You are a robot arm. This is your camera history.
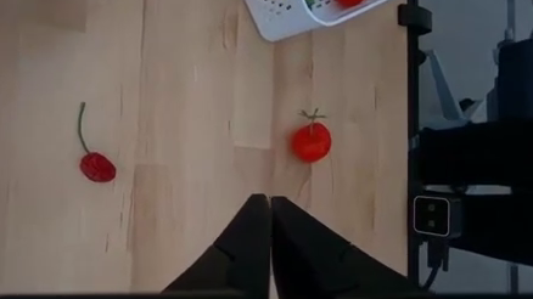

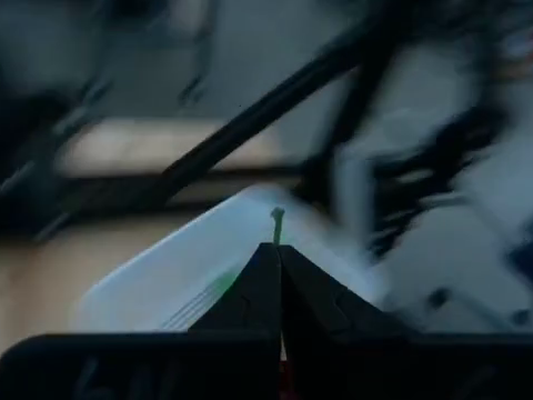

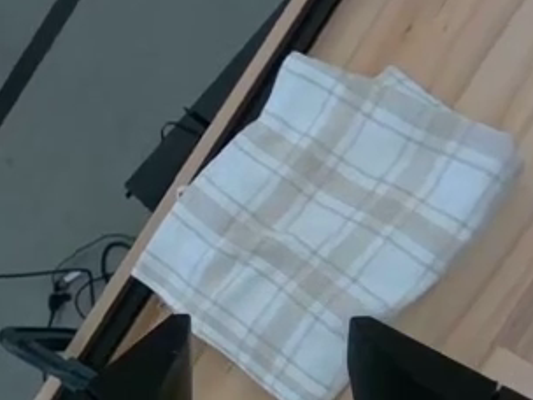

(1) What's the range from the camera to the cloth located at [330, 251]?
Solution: 0.436 meters
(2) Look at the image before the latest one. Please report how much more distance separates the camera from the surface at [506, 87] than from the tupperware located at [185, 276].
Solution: 0.167 meters
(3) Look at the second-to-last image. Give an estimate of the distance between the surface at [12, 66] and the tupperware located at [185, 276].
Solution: 0.222 meters
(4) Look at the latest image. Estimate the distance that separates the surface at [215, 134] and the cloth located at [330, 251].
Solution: 0.150 meters
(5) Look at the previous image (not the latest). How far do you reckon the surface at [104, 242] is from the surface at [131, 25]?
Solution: 2.410 meters
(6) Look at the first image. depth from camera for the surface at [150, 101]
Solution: 0.331 meters
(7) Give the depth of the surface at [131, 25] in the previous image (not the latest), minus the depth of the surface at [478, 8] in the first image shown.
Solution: 0.360 meters
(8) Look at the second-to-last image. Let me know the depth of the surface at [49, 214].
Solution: 0.323 meters
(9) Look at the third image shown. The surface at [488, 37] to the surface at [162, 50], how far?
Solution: 1.195 meters
